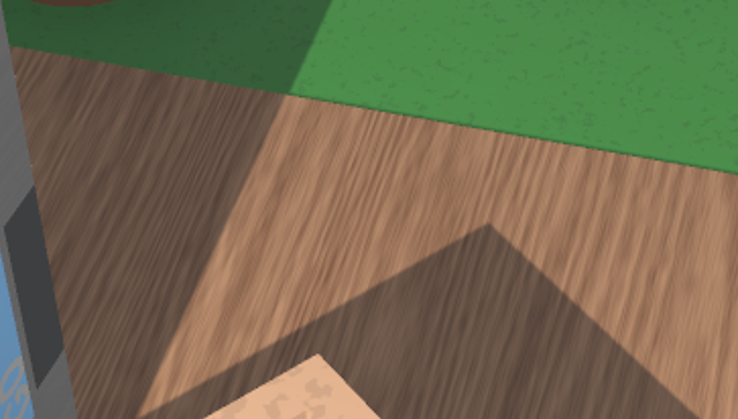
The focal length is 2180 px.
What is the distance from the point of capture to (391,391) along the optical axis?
54.2cm

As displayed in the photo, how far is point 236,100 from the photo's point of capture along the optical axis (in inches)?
24.25

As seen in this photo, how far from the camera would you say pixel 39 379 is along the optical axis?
1.535 ft

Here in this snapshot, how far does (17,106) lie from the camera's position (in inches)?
16.65
